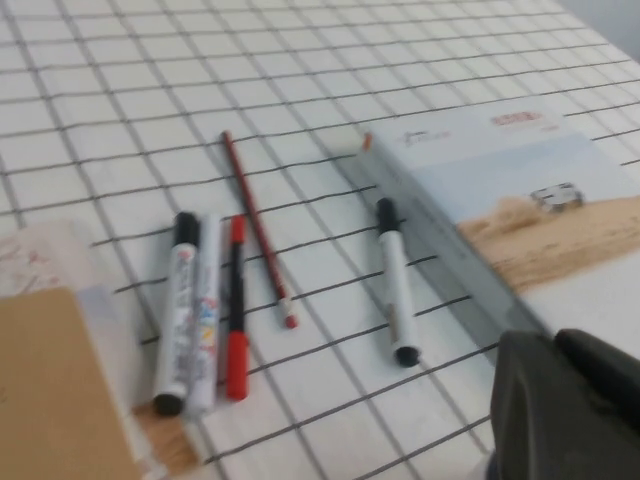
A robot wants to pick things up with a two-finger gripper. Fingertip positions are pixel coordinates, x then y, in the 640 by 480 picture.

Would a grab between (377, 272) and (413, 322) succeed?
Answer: No

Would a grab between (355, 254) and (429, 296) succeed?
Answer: Yes

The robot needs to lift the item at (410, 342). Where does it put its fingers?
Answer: [[367, 273], [417, 280]]

